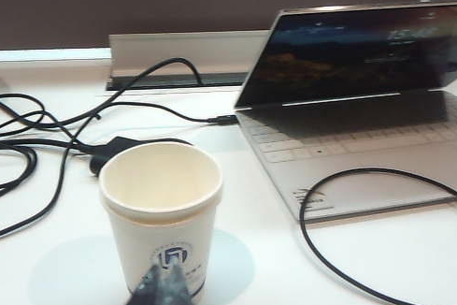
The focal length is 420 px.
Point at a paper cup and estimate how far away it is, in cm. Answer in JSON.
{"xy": [161, 188], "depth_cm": 28.4}
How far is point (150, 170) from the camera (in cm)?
28.1
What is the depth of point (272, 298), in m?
0.287
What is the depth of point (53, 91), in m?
0.597
